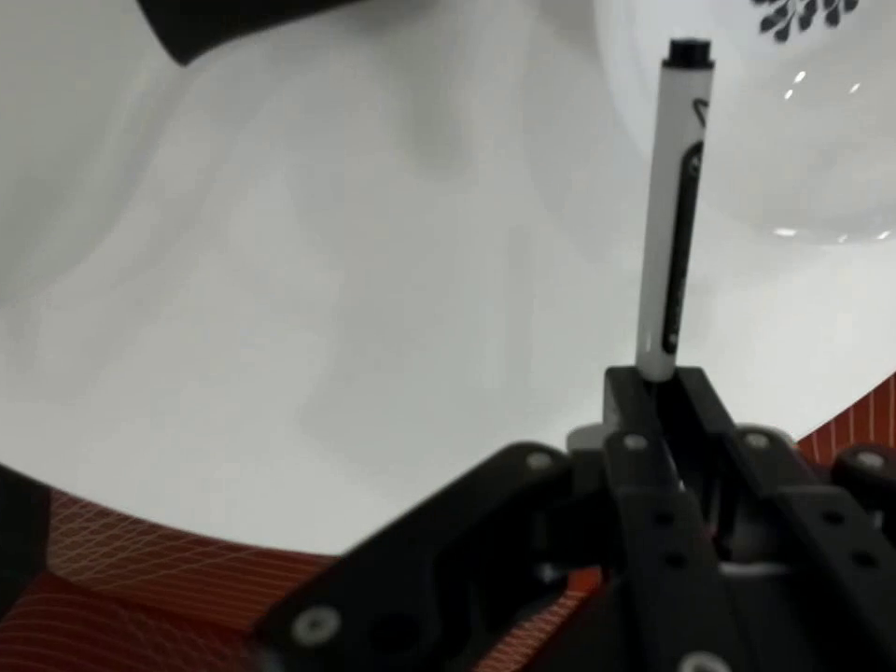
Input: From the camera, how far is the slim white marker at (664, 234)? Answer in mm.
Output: 143 millimetres
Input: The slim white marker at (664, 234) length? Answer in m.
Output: 0.075 metres
